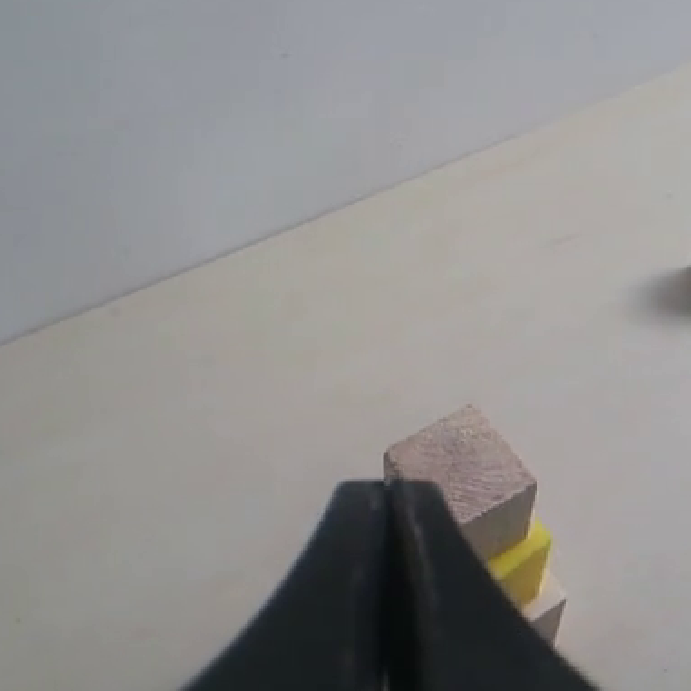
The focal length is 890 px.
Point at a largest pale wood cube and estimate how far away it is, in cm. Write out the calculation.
Location: (485, 481)
Endpoints: (421, 432), (525, 535)
Apparent size = √((525 - 421)² + (535 - 432)²) = 146 px
Actual size ≈ 6.8 cm
Distance from the camera = focal length · actual size / apparent size = 890 · 6.8 / 146 = 41.5 cm
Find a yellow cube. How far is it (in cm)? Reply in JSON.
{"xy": [521, 566], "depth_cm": 41.6}
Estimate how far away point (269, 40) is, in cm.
65.0
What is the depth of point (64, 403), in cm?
65.8
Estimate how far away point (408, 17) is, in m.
0.704
